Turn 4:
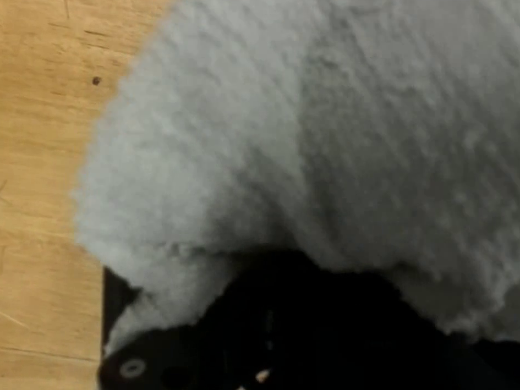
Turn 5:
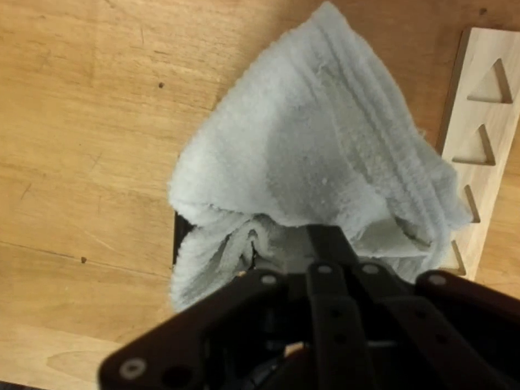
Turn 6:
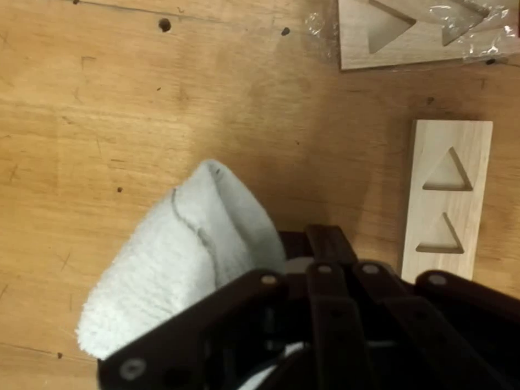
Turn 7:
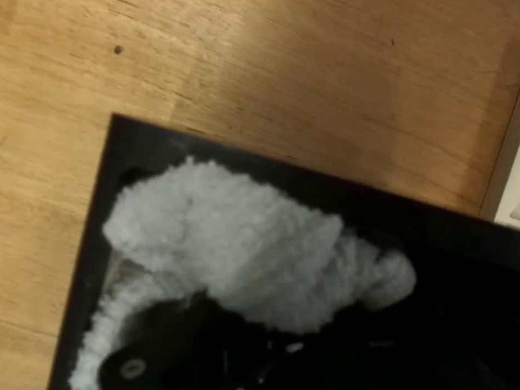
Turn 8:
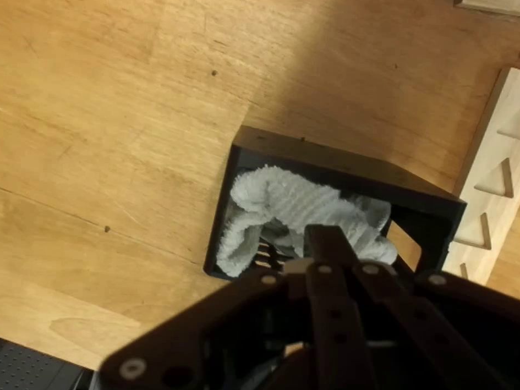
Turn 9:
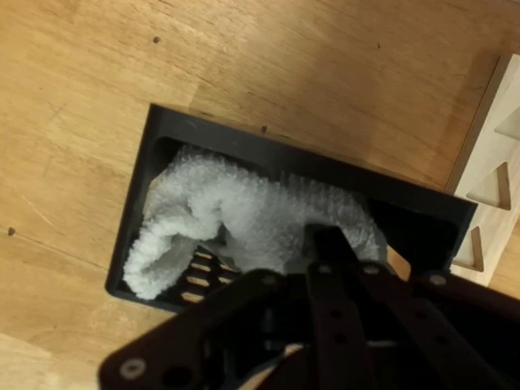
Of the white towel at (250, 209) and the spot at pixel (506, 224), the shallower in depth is the white towel at (250, 209).
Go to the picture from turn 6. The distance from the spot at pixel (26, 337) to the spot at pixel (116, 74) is 25 cm.
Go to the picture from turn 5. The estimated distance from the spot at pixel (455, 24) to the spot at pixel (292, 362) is 31 cm.
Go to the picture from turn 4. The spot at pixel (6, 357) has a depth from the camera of 24 cm.
